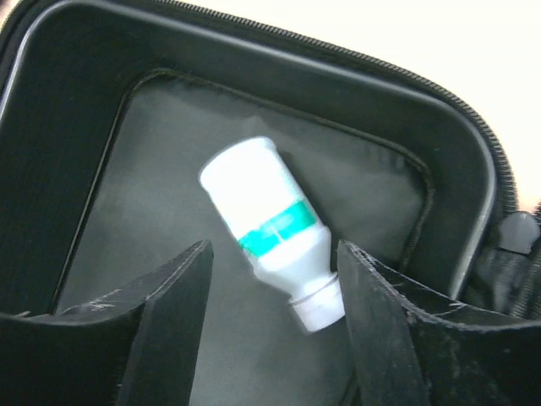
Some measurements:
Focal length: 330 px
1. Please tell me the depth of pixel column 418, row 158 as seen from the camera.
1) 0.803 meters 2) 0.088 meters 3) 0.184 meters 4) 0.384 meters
3
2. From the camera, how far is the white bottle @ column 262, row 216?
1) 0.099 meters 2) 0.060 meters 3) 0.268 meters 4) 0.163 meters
4
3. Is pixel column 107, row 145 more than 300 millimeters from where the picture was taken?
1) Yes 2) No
2
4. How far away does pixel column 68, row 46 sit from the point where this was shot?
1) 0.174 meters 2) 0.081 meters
1
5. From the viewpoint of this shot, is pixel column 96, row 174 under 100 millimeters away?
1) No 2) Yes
1
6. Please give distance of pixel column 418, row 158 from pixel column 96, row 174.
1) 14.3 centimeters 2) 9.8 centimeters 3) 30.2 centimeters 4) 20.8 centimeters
4
